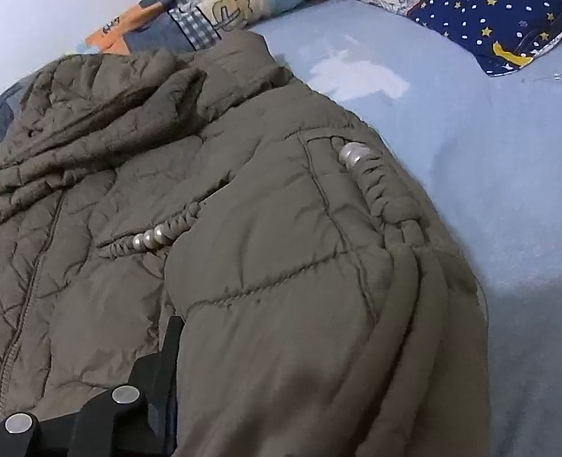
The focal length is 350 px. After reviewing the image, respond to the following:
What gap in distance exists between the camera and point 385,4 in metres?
0.538

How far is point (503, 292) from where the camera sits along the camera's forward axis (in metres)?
0.161

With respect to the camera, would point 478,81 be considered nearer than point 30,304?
No

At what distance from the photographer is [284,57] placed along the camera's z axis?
0.466 m

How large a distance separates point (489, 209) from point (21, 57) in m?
1.372

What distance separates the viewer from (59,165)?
0.307 meters

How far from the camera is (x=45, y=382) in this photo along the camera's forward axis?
163 millimetres

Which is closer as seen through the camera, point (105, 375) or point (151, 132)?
point (105, 375)

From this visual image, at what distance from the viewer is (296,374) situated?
0.225ft

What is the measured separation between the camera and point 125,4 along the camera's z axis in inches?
35.82

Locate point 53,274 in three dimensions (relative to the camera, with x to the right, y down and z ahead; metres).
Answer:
(-0.170, 0.035, 0.225)

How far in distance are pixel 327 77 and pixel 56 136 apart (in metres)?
0.309

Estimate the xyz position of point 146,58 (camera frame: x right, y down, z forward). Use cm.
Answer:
(-15.9, -21.4, 37.9)

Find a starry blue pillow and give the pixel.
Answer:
[506,5]

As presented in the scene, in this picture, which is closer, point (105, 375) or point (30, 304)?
point (105, 375)

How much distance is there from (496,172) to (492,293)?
0.329 ft

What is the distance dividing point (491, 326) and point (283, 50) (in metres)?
0.472

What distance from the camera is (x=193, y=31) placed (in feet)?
2.016
